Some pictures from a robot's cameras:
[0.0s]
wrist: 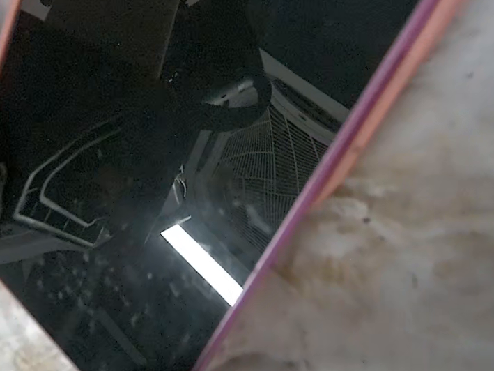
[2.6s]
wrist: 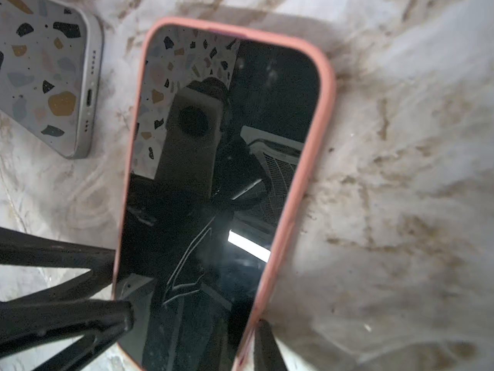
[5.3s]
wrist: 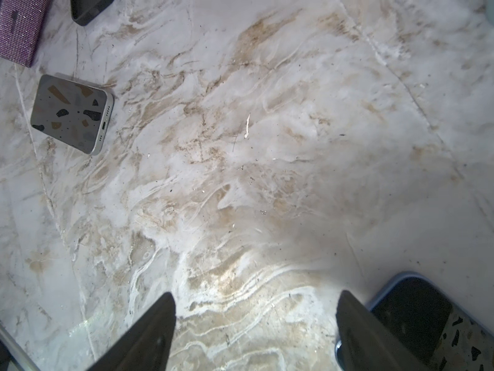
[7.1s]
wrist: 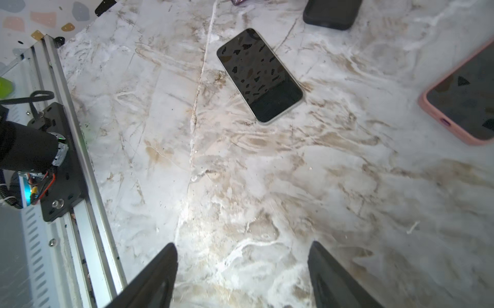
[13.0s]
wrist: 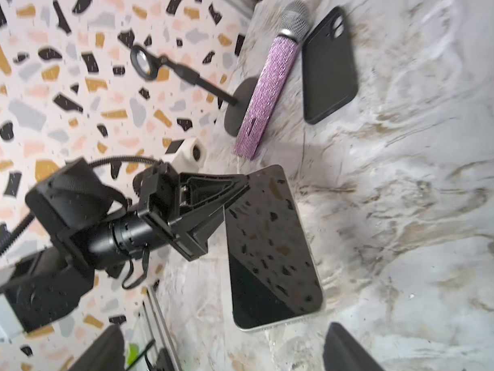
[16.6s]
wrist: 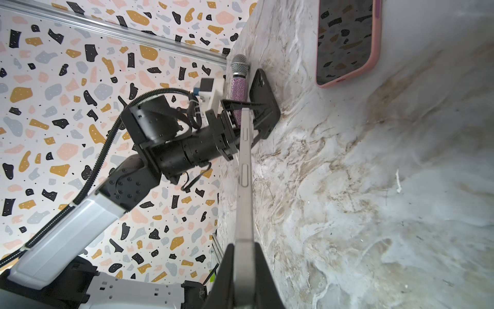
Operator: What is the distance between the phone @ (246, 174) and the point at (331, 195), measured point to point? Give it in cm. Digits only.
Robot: 15.6
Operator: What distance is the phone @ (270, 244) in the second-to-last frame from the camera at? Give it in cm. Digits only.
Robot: 23.4
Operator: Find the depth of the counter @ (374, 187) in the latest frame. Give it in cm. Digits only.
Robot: 16.2
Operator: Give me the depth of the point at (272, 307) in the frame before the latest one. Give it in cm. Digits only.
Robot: 20.0
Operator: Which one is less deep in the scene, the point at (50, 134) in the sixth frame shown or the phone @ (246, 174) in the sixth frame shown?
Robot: phone @ (246, 174) in the sixth frame shown
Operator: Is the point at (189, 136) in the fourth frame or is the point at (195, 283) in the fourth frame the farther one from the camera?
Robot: point at (189, 136) in the fourth frame
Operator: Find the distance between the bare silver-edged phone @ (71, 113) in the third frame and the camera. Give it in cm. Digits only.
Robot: 26.2
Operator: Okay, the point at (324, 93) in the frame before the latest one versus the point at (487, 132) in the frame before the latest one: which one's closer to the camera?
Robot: point at (487, 132) in the frame before the latest one
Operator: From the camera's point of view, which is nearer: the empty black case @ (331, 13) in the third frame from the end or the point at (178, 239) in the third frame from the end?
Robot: point at (178, 239) in the third frame from the end
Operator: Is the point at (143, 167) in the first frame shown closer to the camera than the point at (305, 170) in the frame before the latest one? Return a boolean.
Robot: True
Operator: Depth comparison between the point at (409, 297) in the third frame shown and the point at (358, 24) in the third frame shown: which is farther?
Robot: point at (358, 24) in the third frame shown
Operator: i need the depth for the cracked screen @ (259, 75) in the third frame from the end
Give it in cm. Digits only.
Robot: 24.7
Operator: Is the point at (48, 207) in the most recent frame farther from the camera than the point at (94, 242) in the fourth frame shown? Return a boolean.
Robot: True
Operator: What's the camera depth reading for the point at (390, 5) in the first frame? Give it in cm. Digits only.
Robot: 7.9
